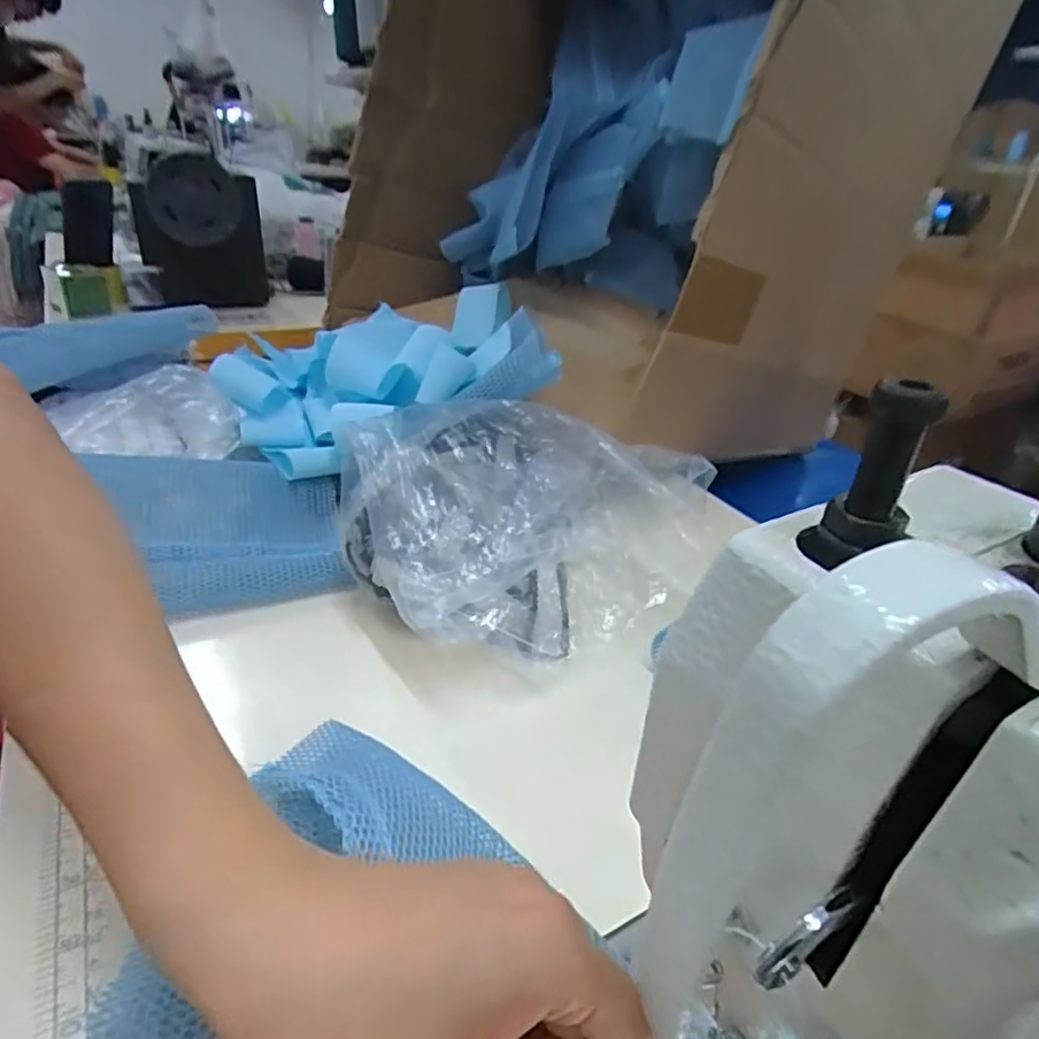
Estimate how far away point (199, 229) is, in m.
0.964
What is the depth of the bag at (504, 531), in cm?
41.9
